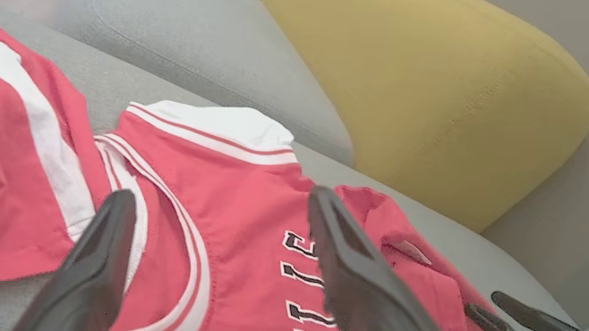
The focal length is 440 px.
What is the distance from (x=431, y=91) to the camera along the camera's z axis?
2.685 ft

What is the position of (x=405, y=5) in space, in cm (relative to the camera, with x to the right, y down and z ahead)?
(23.2, -34.2, 95.6)

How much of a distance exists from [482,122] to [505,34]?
0.154m

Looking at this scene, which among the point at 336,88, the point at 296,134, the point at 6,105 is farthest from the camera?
the point at 336,88

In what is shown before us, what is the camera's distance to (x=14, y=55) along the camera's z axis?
0.804 ft

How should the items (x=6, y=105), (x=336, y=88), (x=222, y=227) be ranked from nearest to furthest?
1. (x=6, y=105)
2. (x=222, y=227)
3. (x=336, y=88)

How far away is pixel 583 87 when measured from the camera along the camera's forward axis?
0.823 metres

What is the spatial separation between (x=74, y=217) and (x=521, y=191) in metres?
0.879

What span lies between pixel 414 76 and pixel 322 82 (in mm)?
260

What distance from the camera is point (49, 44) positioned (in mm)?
353

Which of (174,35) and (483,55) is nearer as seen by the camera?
(174,35)

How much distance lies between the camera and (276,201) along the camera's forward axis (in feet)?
1.164

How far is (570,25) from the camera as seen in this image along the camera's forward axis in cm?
100.8

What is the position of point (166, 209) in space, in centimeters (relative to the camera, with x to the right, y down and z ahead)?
(-8.3, 2.9, 27.5)

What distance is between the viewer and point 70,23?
0.577 m

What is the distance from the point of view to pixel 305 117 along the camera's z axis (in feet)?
2.513

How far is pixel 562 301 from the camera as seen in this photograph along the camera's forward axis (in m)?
0.866

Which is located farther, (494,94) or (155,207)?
(494,94)

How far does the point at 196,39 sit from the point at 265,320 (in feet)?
1.685

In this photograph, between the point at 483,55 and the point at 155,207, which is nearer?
the point at 155,207

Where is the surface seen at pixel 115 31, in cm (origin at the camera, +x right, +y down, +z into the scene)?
(-25.0, -18.8, 57.0)

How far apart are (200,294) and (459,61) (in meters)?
0.697

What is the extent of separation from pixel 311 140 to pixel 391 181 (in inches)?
6.90
